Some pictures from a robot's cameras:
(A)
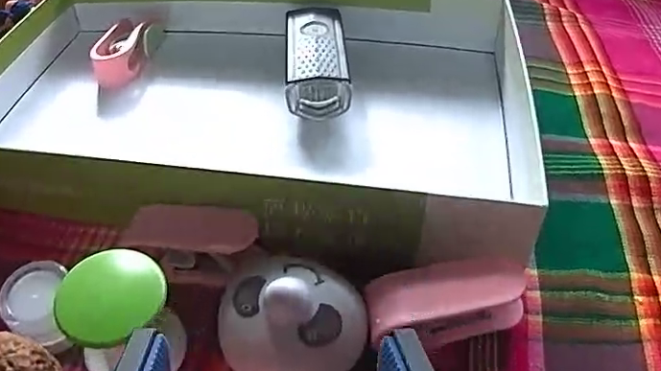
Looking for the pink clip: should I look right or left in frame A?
left

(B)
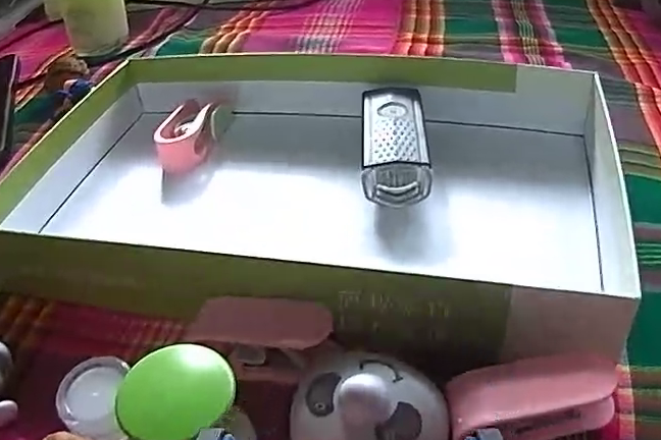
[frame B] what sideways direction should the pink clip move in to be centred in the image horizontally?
right

